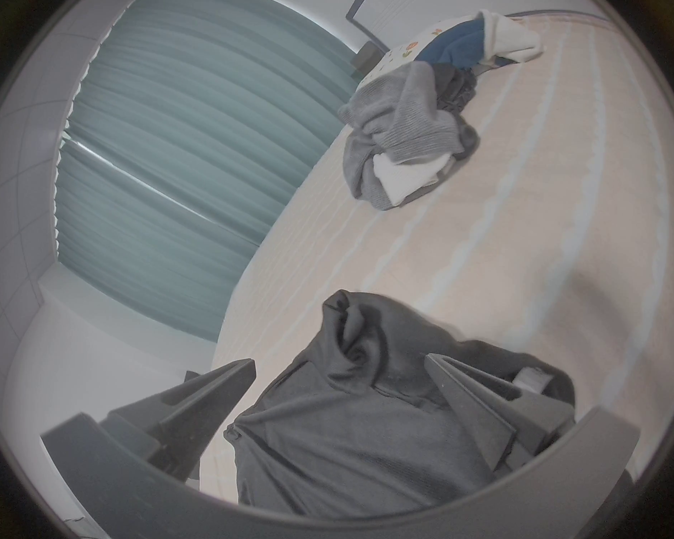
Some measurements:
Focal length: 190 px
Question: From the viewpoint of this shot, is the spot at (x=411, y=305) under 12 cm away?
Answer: No.

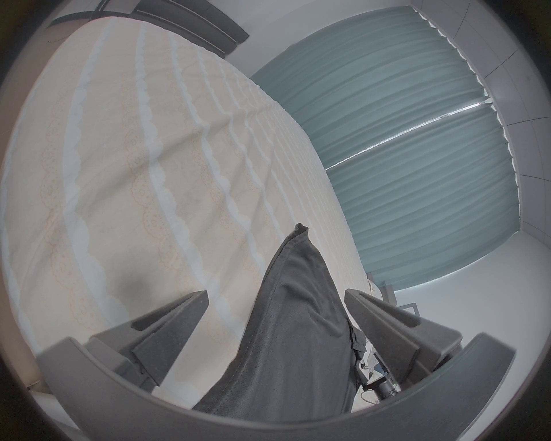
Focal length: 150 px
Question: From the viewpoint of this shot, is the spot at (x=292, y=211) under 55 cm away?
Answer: Yes.

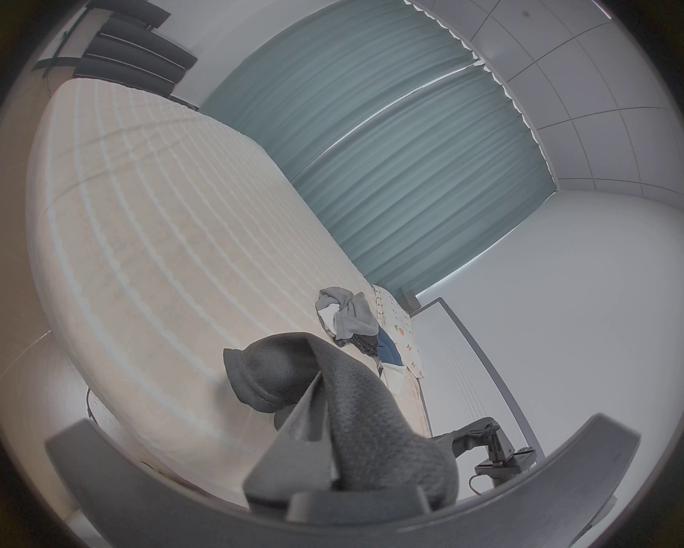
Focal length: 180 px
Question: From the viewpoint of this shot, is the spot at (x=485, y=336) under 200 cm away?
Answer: Yes.

